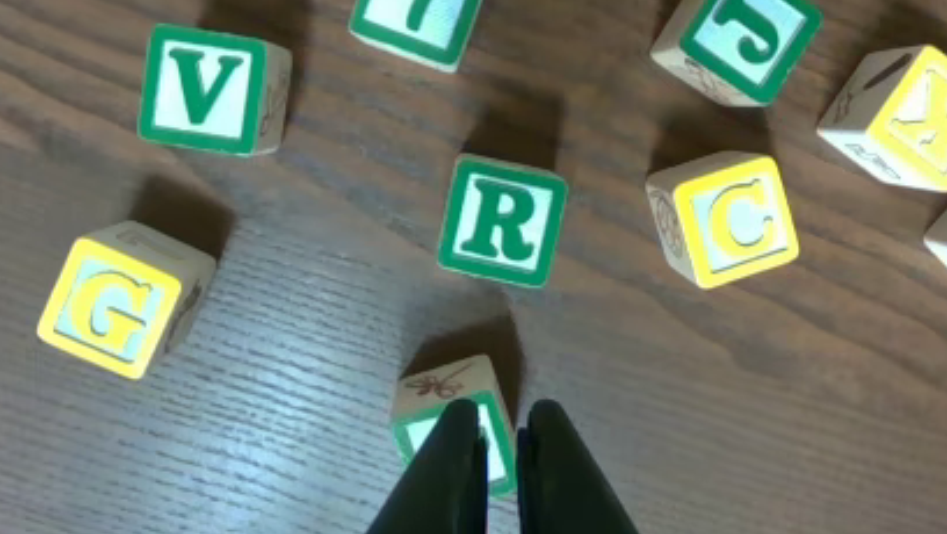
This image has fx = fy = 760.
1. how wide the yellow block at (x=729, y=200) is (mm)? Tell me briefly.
A gripper closing on the yellow block at (x=729, y=200) needs an opening of about 30 millimeters.
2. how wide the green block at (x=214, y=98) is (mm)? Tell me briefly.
A gripper closing on the green block at (x=214, y=98) needs an opening of about 35 millimeters.
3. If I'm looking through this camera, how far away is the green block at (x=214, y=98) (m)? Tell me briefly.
Measured from the camera, the green block at (x=214, y=98) is 0.19 meters away.
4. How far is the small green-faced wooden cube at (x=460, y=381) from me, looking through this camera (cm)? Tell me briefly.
The distance between the lens and the small green-faced wooden cube at (x=460, y=381) is 22 centimeters.
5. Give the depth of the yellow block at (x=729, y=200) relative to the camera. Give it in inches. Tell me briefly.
The yellow block at (x=729, y=200) appears at a camera distance of 8 inches.
